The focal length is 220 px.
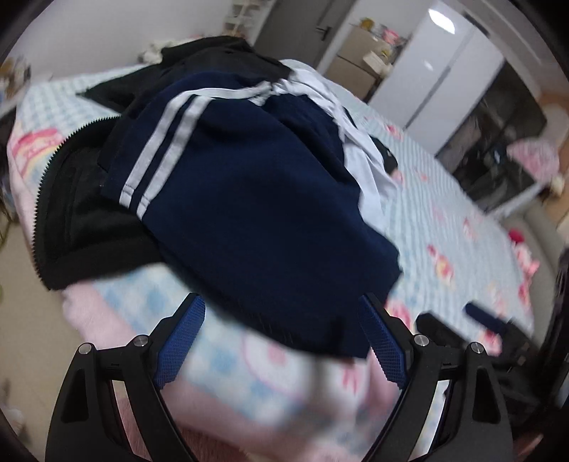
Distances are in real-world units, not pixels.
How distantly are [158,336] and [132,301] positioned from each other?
0.378ft

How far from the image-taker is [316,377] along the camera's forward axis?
17.4 cm

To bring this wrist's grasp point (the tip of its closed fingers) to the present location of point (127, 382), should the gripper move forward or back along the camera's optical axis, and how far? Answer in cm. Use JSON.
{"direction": "back", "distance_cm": 8.8}

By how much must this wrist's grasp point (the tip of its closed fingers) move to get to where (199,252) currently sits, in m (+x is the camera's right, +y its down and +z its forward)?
(-0.054, -0.023, 0.011)

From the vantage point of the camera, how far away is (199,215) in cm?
14.2

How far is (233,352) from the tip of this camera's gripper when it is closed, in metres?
0.082

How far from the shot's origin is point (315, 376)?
175 millimetres

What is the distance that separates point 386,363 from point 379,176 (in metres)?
0.272

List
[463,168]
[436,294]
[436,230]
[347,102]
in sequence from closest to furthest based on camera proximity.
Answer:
[436,294], [436,230], [347,102], [463,168]

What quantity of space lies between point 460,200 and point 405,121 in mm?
1055

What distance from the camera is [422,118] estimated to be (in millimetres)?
1432

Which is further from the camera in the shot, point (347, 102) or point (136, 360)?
point (347, 102)

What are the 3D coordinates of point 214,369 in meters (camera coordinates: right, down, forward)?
(-0.052, 0.109, 0.149)

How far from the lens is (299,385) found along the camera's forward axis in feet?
0.541

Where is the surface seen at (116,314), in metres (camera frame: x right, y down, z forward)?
(-0.136, 0.067, 0.138)

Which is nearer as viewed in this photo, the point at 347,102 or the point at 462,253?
the point at 462,253

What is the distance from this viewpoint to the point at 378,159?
0.996 ft

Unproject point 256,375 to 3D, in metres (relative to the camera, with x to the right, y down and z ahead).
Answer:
(-0.019, 0.119, 0.159)

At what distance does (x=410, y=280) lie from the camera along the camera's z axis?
300mm

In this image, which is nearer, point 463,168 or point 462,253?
point 462,253

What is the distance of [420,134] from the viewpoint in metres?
1.524

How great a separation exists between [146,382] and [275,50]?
113.25 inches

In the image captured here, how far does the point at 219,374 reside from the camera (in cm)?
14.8

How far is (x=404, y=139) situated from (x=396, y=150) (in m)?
0.353

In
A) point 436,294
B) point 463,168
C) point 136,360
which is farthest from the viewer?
point 463,168

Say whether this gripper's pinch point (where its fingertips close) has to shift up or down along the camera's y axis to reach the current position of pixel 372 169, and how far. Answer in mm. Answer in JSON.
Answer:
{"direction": "up", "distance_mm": 128}
